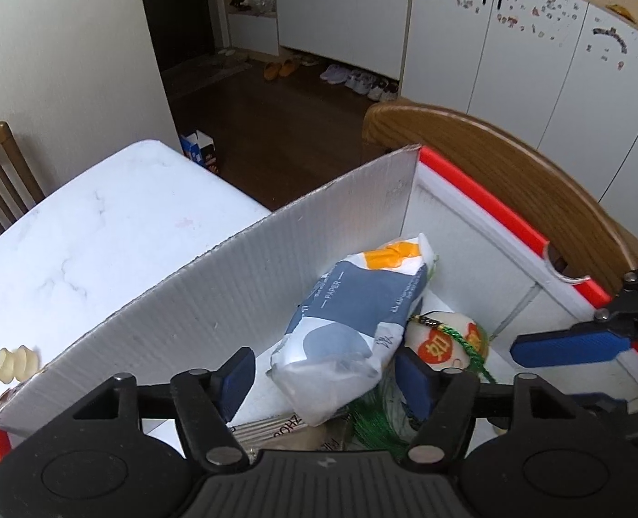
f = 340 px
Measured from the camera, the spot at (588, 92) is 97 cm away.
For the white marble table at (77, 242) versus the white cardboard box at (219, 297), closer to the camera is the white cardboard box.
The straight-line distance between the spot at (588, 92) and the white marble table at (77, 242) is 167 cm.
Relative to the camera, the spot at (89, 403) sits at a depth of 7 cm.
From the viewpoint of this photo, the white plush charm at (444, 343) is 18 cm away.
